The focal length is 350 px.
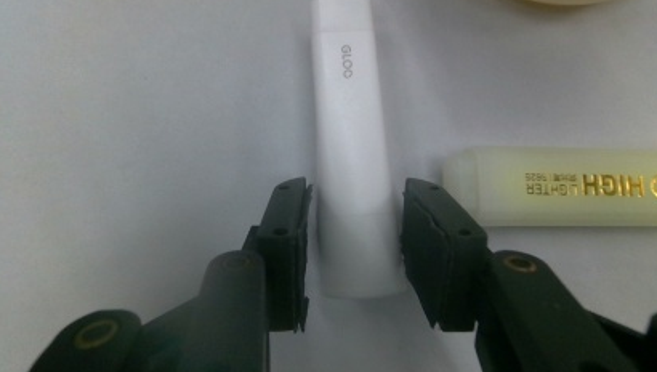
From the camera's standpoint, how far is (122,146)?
0.118 meters

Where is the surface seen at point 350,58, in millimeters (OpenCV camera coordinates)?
(7, -38, 105)

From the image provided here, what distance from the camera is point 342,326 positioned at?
113 millimetres

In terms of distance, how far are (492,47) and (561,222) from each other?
65mm

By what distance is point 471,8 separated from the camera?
126 millimetres

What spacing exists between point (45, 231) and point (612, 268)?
0.189 meters

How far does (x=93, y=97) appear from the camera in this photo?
0.120m

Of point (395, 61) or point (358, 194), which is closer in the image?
point (358, 194)

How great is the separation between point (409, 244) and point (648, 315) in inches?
3.81

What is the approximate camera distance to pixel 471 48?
0.124 metres

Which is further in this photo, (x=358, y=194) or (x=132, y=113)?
(x=132, y=113)

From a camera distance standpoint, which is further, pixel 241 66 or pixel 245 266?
pixel 241 66

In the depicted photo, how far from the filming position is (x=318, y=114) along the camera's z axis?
10.0 centimetres

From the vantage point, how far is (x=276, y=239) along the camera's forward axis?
0.067m

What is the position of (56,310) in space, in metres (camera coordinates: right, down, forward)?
(-0.088, 0.040, 0.111)

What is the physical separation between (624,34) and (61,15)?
0.203 metres

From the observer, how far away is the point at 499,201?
4.11 inches
